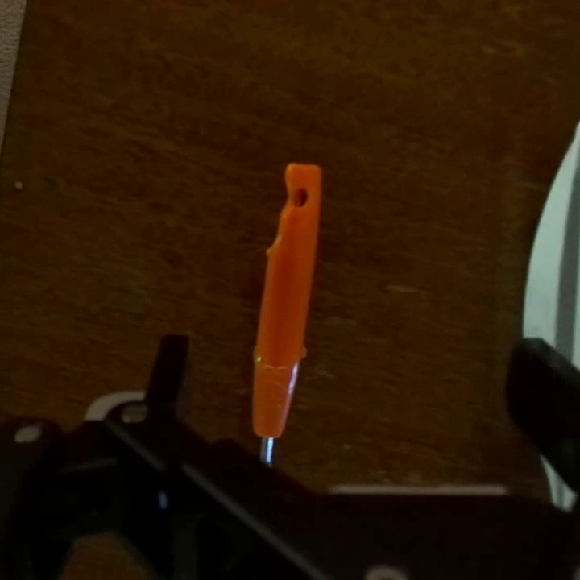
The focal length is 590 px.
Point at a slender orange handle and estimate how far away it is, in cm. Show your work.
Location: (291, 252)
Opposite edges: (268, 437), (305, 165)
Size in pixels = √((305 − 268)² + (437 − 165)²) = 275 px
Actual size ≈ 10.6 cm
Distance = focal length × actual size / size in pixels = 590 × 10.6 / 275 = 22.7 cm
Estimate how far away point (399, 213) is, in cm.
22.5
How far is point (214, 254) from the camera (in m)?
0.224
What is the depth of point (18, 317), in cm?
22.6
